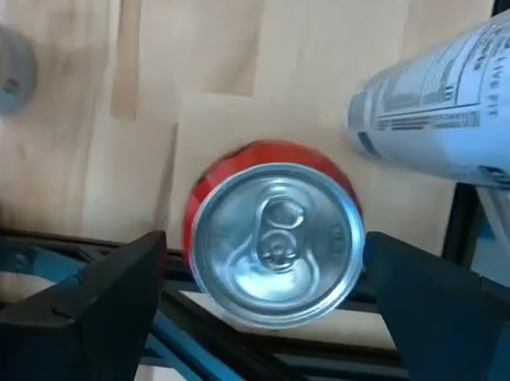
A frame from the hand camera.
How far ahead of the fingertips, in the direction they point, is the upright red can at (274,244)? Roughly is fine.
Approx. 0.01 m.

